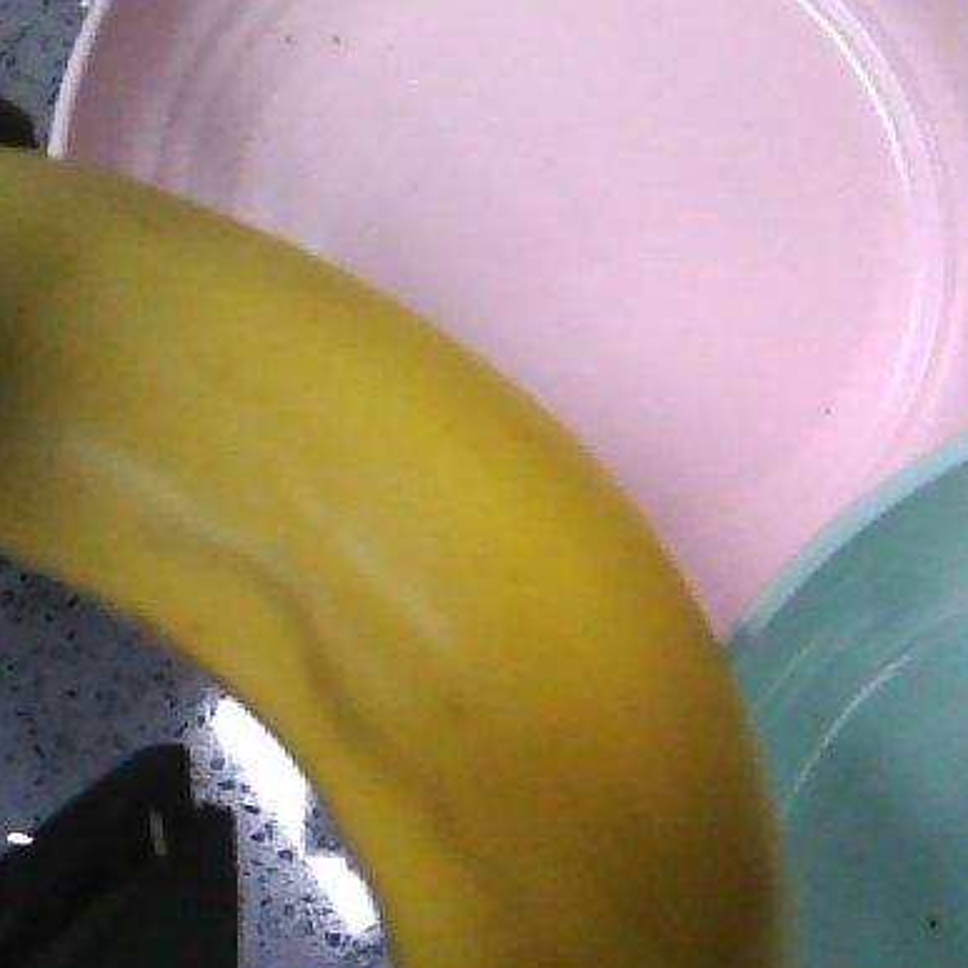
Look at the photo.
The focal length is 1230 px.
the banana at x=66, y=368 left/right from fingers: 0.05 m to the left
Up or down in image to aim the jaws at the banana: up
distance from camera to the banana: 0.11 m
